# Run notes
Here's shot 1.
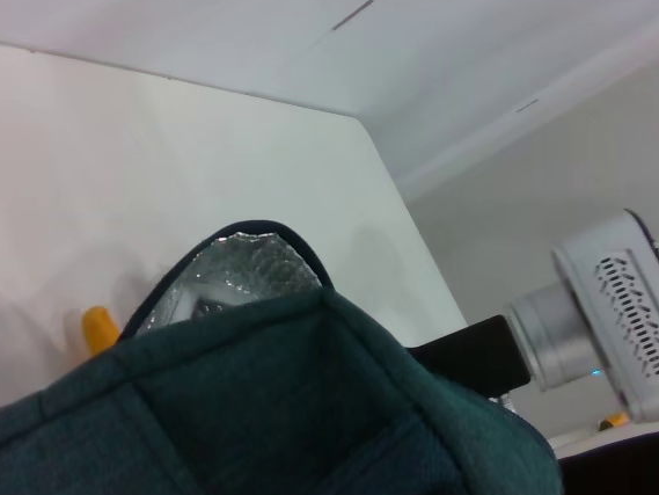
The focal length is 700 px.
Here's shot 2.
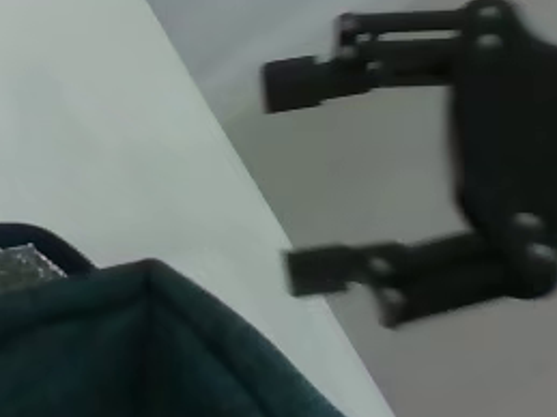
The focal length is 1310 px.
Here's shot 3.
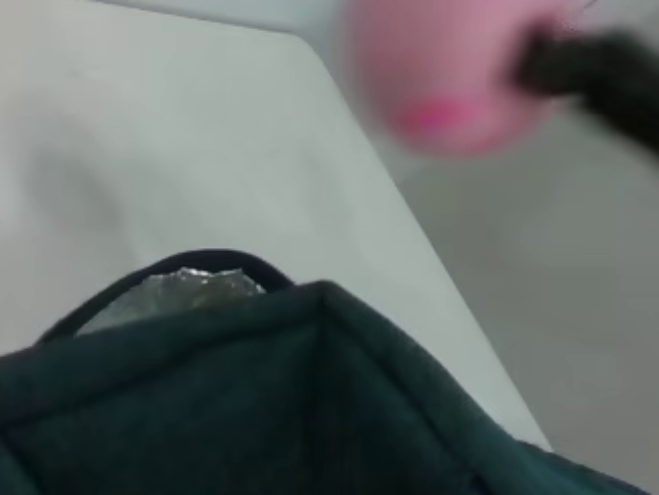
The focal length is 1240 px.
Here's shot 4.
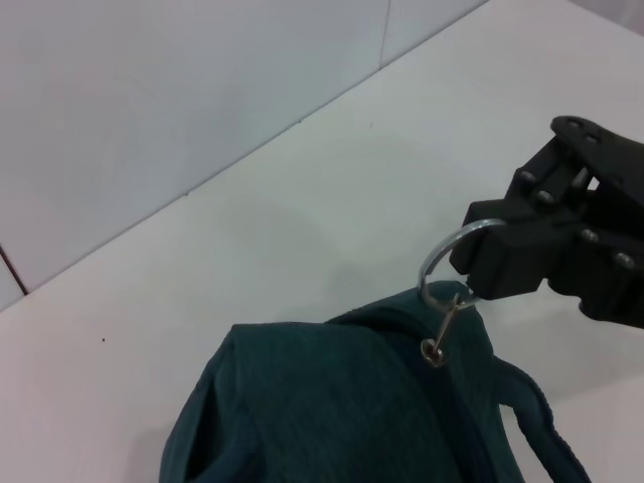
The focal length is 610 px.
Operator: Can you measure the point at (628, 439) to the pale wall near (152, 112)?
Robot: 374 millimetres
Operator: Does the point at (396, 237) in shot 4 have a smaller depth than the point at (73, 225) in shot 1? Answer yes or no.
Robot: no
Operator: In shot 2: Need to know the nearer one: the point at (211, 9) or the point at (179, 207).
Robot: the point at (179, 207)
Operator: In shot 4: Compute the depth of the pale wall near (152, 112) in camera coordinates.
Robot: 418 millimetres
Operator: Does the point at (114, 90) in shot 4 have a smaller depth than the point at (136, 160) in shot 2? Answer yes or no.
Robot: yes
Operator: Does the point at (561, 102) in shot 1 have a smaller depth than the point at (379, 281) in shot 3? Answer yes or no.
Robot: no
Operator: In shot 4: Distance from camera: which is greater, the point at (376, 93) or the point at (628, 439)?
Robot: the point at (376, 93)
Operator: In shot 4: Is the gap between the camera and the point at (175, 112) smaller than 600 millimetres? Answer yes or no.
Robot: yes
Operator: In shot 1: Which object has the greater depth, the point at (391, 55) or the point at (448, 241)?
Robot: the point at (448, 241)
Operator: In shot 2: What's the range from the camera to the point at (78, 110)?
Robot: 698 millimetres
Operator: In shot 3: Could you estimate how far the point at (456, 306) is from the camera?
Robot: 863 millimetres
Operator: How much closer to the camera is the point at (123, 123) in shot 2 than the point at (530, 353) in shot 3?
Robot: 790 millimetres
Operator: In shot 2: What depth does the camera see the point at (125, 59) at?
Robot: 795 millimetres
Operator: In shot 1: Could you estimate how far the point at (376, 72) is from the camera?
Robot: 741 millimetres
